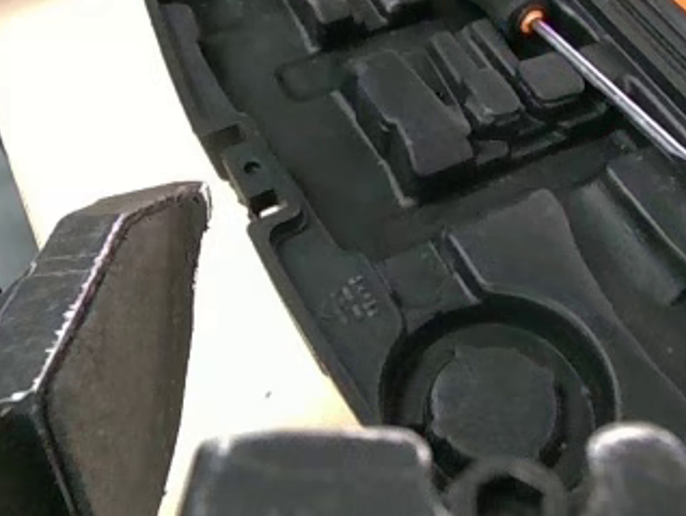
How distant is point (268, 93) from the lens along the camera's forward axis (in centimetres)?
29.3

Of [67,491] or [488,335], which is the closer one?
[67,491]

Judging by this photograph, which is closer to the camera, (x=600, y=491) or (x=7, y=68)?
(x=600, y=491)

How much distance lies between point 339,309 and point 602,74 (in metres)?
0.124

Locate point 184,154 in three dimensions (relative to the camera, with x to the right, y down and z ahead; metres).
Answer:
(-0.054, -0.036, 0.293)

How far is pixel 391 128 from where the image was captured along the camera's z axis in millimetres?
272

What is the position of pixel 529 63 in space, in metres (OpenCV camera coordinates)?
(0.063, -0.066, 0.279)

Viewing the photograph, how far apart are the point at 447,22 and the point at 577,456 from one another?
166 millimetres

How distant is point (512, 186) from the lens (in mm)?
268

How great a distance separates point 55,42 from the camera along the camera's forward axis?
0.328 metres

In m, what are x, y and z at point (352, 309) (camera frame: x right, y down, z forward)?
(0.003, 0.014, 0.236)

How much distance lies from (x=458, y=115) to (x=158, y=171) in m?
0.102

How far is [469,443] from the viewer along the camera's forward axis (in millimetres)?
217

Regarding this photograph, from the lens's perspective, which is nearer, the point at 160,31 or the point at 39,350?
the point at 39,350

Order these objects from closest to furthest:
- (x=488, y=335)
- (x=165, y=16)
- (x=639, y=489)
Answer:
(x=639, y=489) → (x=488, y=335) → (x=165, y=16)

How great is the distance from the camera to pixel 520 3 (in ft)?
0.944

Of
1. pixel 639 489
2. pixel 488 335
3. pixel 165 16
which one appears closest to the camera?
pixel 639 489

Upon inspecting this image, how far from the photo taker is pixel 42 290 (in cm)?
6.9

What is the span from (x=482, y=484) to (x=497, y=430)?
17.2 centimetres

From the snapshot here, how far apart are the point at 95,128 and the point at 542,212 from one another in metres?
0.158

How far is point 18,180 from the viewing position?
11.46 inches

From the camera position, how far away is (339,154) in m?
0.279
